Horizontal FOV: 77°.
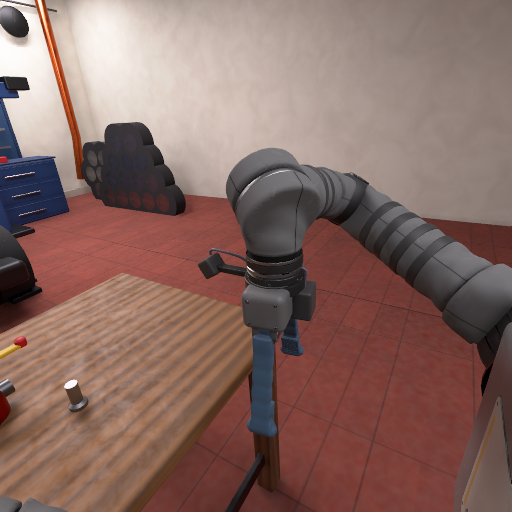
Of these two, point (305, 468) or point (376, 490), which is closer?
point (376, 490)

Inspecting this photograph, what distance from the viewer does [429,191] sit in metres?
4.353

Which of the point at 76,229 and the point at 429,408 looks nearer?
the point at 429,408

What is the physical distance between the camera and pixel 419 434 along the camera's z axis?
1.583 m

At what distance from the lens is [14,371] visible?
92.6cm

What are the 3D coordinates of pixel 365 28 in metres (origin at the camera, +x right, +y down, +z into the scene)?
(1.374, -2.855, 4.027)

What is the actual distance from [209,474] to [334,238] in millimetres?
3046

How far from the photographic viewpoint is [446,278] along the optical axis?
442 mm

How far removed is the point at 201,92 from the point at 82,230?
3.055 meters

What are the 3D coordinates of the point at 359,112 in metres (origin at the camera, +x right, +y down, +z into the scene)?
(1.427, -1.978, 4.423)

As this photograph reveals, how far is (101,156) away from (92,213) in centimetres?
120.7

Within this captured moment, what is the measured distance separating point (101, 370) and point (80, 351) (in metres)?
0.134

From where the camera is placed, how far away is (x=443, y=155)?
411.6 centimetres

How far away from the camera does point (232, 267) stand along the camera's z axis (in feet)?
1.289

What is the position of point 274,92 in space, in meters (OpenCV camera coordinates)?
(0.284, -2.506, 4.918)

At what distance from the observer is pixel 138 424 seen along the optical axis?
743 mm

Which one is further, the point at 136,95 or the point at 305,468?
the point at 136,95

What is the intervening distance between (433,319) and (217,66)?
4.954 meters

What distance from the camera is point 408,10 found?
12.304ft

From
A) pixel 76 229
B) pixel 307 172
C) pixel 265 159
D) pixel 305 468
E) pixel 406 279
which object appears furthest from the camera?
pixel 76 229

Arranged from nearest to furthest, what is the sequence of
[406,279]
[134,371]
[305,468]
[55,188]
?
[406,279] → [134,371] → [305,468] → [55,188]

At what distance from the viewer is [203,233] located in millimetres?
4422

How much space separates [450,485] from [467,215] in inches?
149.15
